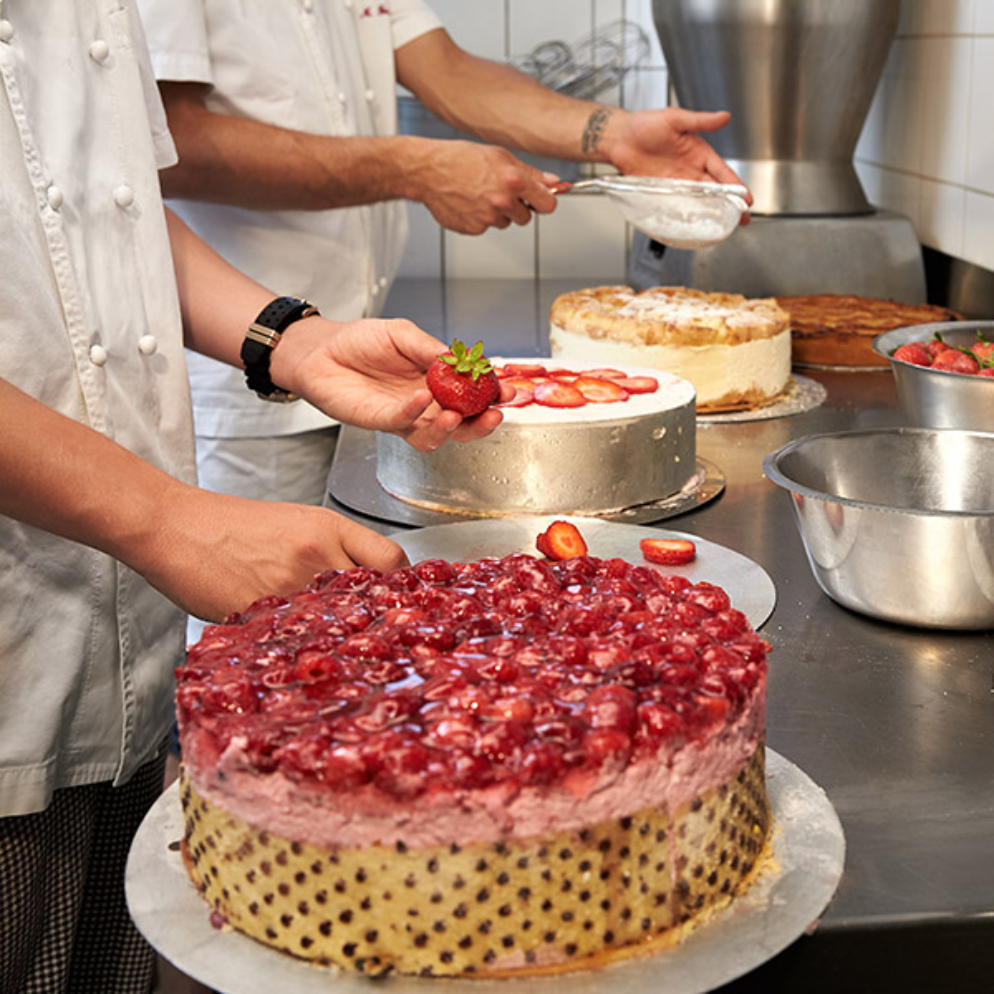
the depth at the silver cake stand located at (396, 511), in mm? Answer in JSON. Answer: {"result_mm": 1592}
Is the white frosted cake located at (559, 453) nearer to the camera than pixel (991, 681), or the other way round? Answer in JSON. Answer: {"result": "pixel (991, 681)"}
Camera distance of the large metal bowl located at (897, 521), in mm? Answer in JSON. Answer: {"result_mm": 1276}
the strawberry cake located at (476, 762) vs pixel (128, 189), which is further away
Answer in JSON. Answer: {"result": "pixel (128, 189)"}
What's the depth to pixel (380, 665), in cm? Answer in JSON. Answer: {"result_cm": 105.7}
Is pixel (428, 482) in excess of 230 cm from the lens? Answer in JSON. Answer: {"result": false}
